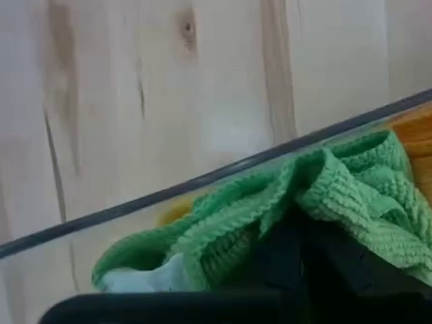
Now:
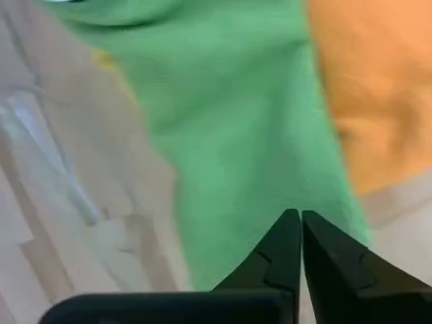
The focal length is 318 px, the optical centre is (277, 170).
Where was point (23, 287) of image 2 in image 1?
out of view
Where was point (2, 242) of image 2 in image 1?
out of view
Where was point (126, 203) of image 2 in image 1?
out of view
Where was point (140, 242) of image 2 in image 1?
out of view
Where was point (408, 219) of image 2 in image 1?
out of view
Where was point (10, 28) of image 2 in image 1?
[58, 165]
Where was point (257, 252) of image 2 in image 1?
on the gripper
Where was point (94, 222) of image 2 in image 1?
out of view
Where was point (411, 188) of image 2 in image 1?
out of view
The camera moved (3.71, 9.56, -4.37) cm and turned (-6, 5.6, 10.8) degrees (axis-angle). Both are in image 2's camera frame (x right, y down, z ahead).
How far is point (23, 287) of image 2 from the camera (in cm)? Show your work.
In image 1: out of view, so can't triangulate
Depth by eye ≈ 24.7 cm
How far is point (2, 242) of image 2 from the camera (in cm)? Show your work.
In image 1: out of view, so can't triangulate
Depth by eye ≈ 23.8 cm
